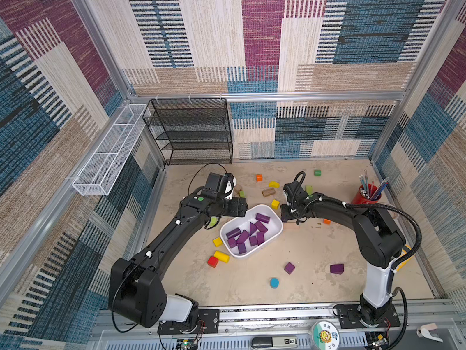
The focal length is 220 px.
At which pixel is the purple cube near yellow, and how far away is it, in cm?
(253, 240), 91.7 cm
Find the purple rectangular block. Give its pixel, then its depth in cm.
(244, 235), 93.5 cm
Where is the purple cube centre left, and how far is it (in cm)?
(232, 242), 90.5 cm
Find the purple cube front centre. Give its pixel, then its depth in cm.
(289, 267), 84.6 cm
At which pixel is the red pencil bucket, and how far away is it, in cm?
(369, 194), 98.4 cm
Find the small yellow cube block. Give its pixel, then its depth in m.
(217, 242), 0.911 m
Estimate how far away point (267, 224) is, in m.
0.972
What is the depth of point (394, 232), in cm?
53.2
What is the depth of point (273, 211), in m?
0.947
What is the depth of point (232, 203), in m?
0.748
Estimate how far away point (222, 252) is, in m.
0.886
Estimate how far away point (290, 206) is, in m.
0.873
